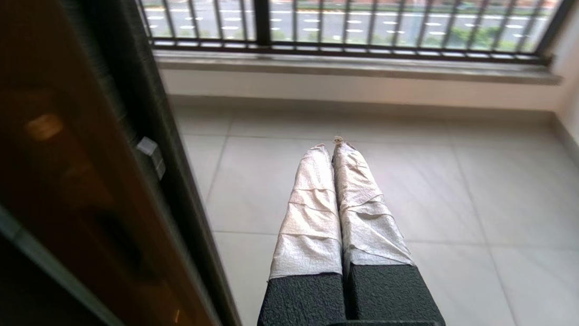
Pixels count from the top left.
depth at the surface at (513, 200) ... 1493 millimetres.
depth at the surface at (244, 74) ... 1787 millimetres.
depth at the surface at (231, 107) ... 1936 millimetres.
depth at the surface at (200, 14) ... 1718 millimetres.
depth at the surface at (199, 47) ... 1759 millimetres.
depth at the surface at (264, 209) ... 1478 millimetres.
